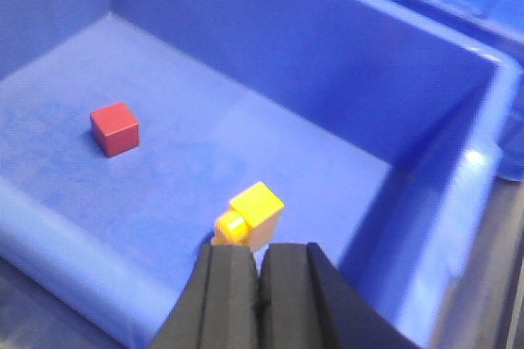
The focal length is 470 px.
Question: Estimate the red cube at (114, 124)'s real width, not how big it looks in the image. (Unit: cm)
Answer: Approximately 4.7 cm.

